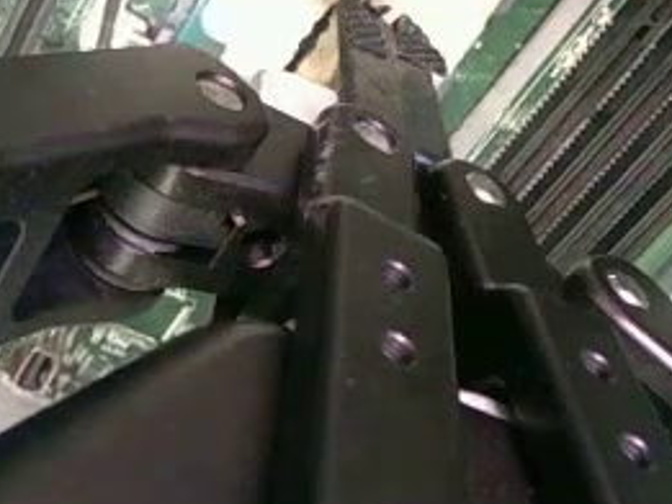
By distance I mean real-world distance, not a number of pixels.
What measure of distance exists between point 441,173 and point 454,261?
0.054 feet

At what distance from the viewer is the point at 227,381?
8.0 cm

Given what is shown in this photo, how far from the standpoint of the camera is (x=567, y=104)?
0.19 m

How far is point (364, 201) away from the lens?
107 millimetres

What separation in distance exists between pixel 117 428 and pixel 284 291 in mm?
31

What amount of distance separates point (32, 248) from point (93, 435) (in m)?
0.03

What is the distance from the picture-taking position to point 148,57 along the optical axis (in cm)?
11.0

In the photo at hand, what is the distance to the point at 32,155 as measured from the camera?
8.7 cm

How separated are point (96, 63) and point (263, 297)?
3.0 centimetres

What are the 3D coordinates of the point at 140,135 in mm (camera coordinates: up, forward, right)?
(11, 98, -19)

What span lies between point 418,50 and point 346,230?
0.07 metres

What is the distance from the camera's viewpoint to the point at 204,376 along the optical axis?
79mm

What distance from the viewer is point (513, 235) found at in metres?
0.12

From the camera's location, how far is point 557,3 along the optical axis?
0.18 metres

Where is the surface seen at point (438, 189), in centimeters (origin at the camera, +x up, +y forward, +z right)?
(0.8, 12.5, 1.2)

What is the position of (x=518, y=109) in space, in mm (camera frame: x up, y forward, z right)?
(27, 191, 34)

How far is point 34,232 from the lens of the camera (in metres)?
0.10

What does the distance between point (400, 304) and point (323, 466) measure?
24 millimetres
